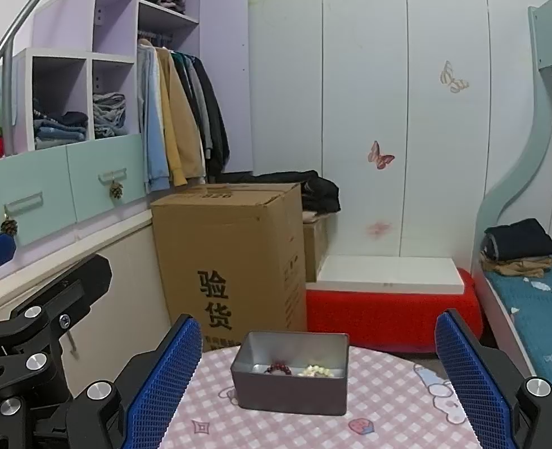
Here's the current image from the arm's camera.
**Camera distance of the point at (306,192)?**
Along the camera's viewing axis, the point at (306,192) is 142.1cm out.

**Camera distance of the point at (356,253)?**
Along the camera's viewing axis, the point at (356,253) is 173.7cm out.

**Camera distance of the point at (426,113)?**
Along the camera's viewing axis, the point at (426,113) is 143.7cm out.

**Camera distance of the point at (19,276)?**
Along the camera's viewing axis, the point at (19,276) is 72.0cm out.

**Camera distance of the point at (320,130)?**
Along the camera's viewing axis, the point at (320,130) is 161.4cm out.

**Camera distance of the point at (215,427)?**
Along the camera's viewing axis, the point at (215,427) is 38.7cm out.

